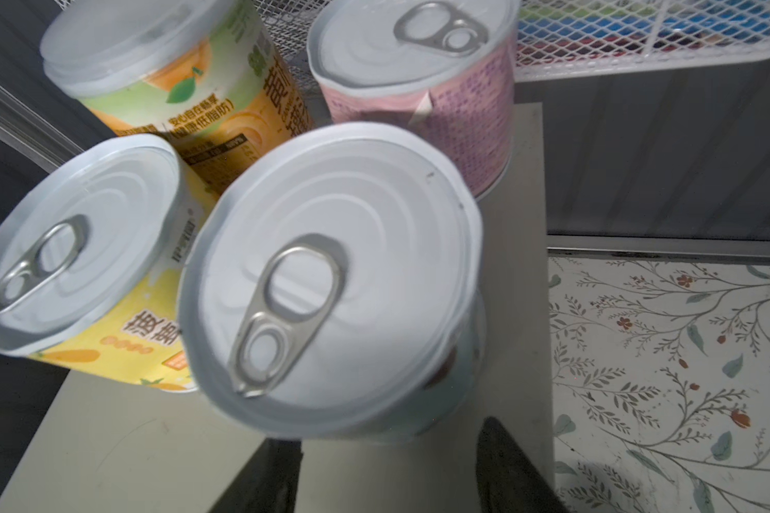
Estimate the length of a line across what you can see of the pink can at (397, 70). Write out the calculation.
Actual size ≈ 7.0 cm
Opposite edges: (310, 65), (513, 77)
Size in the image = √((513 − 310)² + (77 − 65)²) = 203 px
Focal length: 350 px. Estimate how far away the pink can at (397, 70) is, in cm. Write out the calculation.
Depth = focal length × actual size / size in the image = 350 × 7.0 / 203 = 12.1 cm
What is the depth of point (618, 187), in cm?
42.4
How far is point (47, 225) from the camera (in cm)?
12.0
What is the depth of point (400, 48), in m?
0.11
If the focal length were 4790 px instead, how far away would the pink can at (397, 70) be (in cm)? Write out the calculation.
Depth = focal length × actual size / size in the image = 4790 × 7.0 / 203 = 165.2 cm
